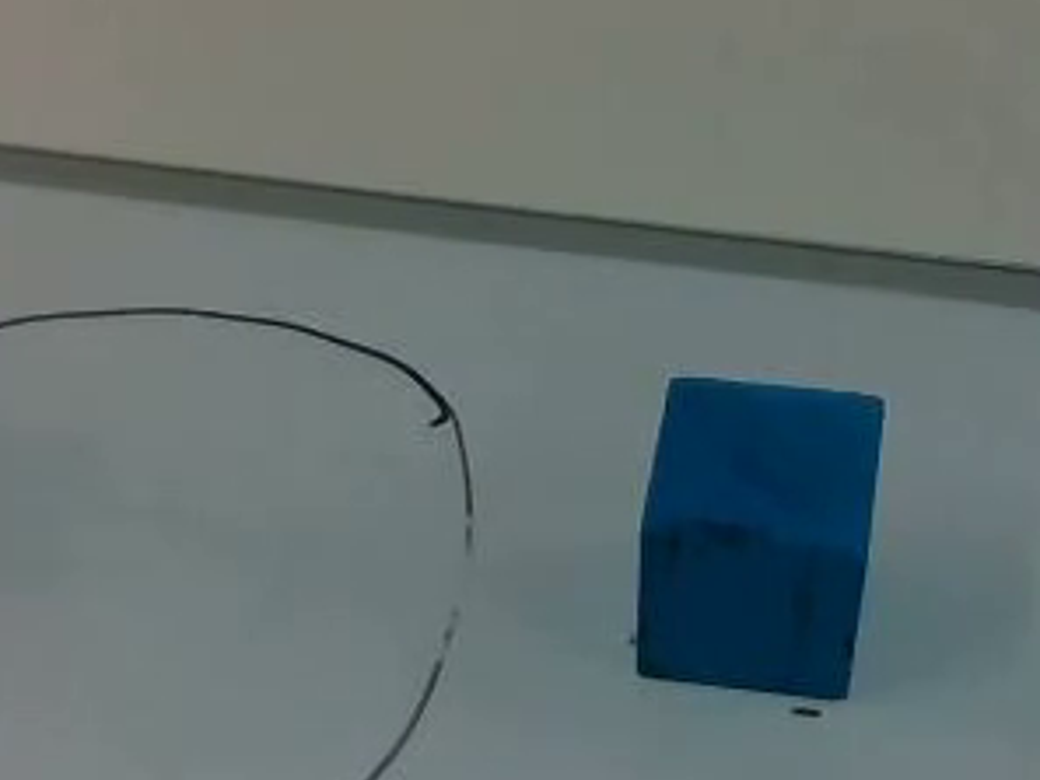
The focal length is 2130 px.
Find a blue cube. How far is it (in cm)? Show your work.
Position in the image: (758, 533)
Opposite edges: (735, 687), (776, 385)
Apparent size = √((776 - 735)² + (687 - 385)²) = 305 px
True size ≈ 6.8 cm
Distance from the camera = focal length · true size / apparent size = 2130 · 6.8 / 305 = 47.5 cm
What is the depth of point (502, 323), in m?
0.571
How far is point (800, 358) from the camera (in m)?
0.560
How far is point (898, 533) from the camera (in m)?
0.518
